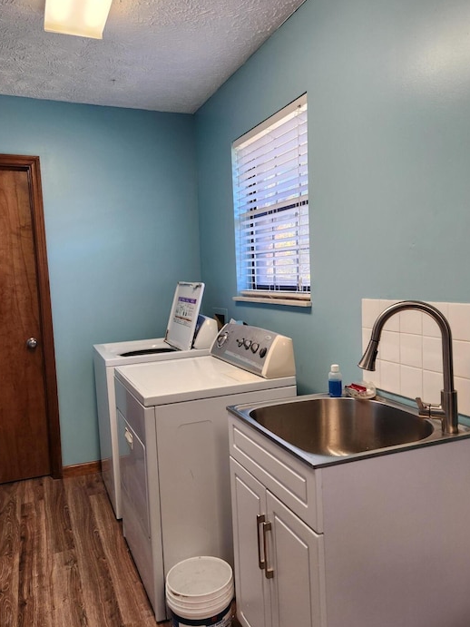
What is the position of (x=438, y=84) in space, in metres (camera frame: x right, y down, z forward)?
(0.60, -0.68, 1.45)

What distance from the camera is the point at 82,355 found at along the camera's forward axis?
11.2 ft

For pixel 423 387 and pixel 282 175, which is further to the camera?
pixel 282 175

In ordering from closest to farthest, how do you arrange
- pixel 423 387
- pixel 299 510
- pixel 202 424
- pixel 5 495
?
pixel 299 510 < pixel 423 387 < pixel 202 424 < pixel 5 495

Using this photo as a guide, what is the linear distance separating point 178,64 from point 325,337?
1723 millimetres

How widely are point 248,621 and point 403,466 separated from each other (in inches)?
34.8

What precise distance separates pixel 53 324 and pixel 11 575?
1.56 metres

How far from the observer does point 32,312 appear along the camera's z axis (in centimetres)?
334

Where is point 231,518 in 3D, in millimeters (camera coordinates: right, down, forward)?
(-12, 845, 2005)

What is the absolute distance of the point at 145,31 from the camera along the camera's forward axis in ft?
7.64

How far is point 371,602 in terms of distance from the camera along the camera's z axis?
1.27 metres

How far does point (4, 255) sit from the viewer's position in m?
3.26

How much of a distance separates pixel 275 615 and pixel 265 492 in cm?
37

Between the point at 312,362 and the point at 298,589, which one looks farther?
the point at 312,362

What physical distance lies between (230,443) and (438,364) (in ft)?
2.50

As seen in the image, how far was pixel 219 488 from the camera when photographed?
201cm

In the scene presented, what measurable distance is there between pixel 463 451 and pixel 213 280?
2332 millimetres

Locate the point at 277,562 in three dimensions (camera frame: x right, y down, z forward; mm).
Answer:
(127, 744, 1449)

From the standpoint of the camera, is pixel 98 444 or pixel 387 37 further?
pixel 98 444

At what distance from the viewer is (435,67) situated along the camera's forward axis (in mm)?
1465

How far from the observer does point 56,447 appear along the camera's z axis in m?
3.37

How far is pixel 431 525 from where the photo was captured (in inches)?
52.1

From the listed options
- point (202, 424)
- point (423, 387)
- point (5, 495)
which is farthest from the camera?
point (5, 495)
